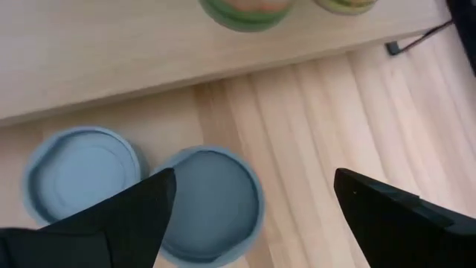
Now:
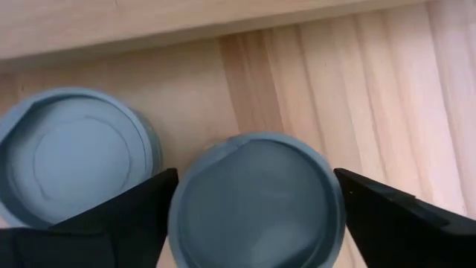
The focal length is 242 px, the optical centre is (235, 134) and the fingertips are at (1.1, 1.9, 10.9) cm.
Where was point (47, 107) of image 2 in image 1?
[67, 140]
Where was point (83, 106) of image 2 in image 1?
[92, 138]
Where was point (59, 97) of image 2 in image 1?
[76, 133]
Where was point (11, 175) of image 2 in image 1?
[39, 188]
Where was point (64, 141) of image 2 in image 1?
[77, 163]
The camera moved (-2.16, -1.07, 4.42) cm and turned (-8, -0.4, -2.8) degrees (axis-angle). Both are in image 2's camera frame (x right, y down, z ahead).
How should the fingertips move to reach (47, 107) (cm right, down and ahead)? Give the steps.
Match in image 1: (67, 140)
Lens distortion: small
Corrected for the turn = (67, 140) rotated by (8, 0.4, 2.8) degrees = (69, 98)
Shift in x = 69 - 47 = 22 px
Pixels from centre = 69 - 235 = -166 px
Depth = (focal length * move right - pixels from centre * move ahead) / shift = (242 * (-2.16) - (-166) * 4.42) / 22 = (-522.72 - (-733.72)) / 22 = 211 / 22 = 9.6 cm
Right of the camera ≈ -7.6 cm
Down from the camera ≈ -1.1 cm
From the fingertips = (right, down, depth) - fingertips = (-7.6, -1.1, 9.6) - (1.1, 1.9, 10.9) = (-8.7, -3.0, -1.3) cm
Between the fingers? no
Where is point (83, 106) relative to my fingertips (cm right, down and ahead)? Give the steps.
Match in image 1: (92, 138)
Lens distortion: small, but there's too little parallax to triangulate reliably
Depth ≈ 10.4 cm
Right of the camera = (x - centre x) * depth / focal length = (83 - 235) * 10.4 / 242 = -6.5 cm
Down from the camera = (y - centre y) * depth / focal length = (106 - 134) * 10.4 / 242 = -1.2 cm
From the fingertips = (right, down, depth) - fingertips = (-6.5, -1.2, 10.4) - (1.1, 1.9, 10.9) = (-7.6, -3.1, -0.5) cm
Between the fingers? no
